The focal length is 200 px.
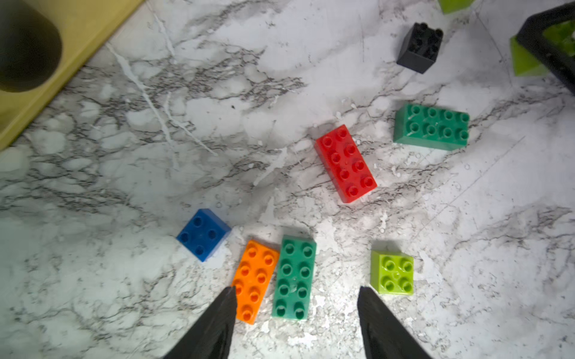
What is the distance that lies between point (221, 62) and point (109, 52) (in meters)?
0.106

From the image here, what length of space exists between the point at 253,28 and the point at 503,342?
38.0cm

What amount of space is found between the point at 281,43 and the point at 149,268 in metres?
0.238

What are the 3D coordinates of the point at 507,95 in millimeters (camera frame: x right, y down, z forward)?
(225, -87, 212)

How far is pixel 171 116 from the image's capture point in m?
0.192

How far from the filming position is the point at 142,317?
0.180 m

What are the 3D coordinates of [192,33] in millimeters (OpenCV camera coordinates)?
(-100, -138, 198)

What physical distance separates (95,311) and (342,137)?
263 millimetres

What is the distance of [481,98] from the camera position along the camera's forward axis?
0.210 metres

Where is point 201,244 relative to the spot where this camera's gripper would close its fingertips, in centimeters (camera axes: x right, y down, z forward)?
(-7.7, -0.3, 7.2)

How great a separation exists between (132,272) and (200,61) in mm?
196

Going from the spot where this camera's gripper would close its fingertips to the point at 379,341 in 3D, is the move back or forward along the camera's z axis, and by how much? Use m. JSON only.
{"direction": "back", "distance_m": 0.023}

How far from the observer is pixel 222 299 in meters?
0.082

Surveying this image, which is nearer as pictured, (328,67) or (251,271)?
(251,271)

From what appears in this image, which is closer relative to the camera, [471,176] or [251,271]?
[251,271]

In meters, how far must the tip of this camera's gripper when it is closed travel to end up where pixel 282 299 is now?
0.088

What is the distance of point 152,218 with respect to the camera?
0.186m

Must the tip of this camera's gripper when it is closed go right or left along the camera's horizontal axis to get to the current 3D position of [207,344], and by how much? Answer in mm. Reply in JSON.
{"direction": "left", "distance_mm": 28}

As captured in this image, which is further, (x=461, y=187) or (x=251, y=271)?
(x=461, y=187)

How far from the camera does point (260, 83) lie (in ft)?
0.652

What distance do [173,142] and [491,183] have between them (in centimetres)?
31.8

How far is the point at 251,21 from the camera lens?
0.202 metres

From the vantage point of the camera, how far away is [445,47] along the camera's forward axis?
0.695 ft

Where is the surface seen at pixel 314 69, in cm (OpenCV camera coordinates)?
(2.1, -10.7, 20.3)

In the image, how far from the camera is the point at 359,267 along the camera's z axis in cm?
19.3
